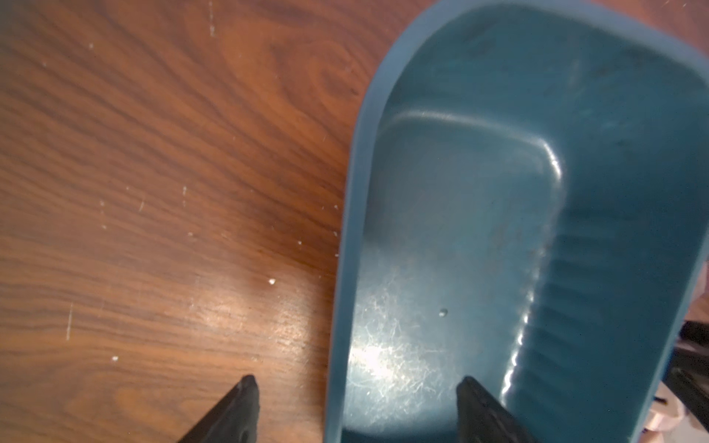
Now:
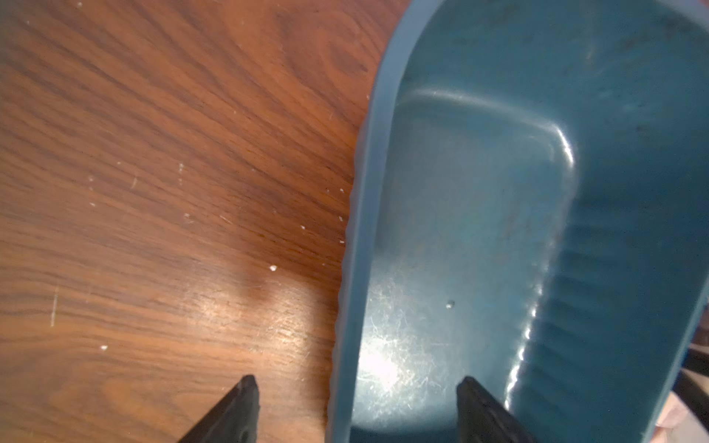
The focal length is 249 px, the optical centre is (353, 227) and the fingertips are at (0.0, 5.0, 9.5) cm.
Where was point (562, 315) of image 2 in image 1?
[552, 322]
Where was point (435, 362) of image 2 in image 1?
[430, 368]
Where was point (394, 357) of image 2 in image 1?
[389, 364]
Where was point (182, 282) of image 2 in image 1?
[186, 296]
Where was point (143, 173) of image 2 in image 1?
[150, 196]
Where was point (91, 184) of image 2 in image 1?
[102, 208]
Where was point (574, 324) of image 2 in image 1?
[565, 331]
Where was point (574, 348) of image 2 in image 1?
[565, 354]
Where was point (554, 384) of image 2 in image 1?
[547, 388]
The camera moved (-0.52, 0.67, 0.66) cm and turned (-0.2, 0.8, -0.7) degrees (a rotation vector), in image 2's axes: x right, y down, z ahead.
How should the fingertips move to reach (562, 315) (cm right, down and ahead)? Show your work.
Match in image 1: (552, 322)
Lens distortion: small
Corrected for the turn = (552, 322) rotated by (0.2, -0.8, 0.7) degrees = (545, 322)
Shift in x = 545 - 562 = -17 px
Pixels from centre = 545 - 353 = 192 px
Depth = (focal length * move right - pixels from centre * move ahead) / shift = (249 * (-0.52) - 192 * 0.66) / (-17) = (-129.48 - 126.72) / (-17) = -256.2 / (-17) = 15.1 cm
Right of the camera ~ 12.7 cm
Down from the camera ~ 5.0 cm
From the fingertips = (right, down, depth) - fingertips = (12.7, 5.0, 15.1) - (0.0, 5.0, 9.5) = (12.7, 0.0, 5.6) cm
Between the fingers? no
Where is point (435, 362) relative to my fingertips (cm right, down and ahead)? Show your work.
Match in image 1: (430, 368)
Lens distortion: small
Corrected for the turn = (430, 368) rotated by (0.2, -0.8, 0.7) degrees = (424, 367)
Shift in x = 424 - 435 = -11 px
Pixels from centre = 424 - 353 = 71 px
Depth = (focal length * move right - pixels from centre * move ahead) / shift = (249 * (-0.52) - 71 * 0.66) / (-11) = (-129.48 - 46.86) / (-11) = -176.34 / (-11) = 16.0 cm
Right of the camera ~ 5.3 cm
Down from the camera ~ 8.1 cm
From the fingertips = (right, down, depth) - fingertips = (5.3, 8.1, 16.0) - (0.0, 5.0, 9.5) = (5.3, 3.1, 6.5) cm
Between the fingers? no
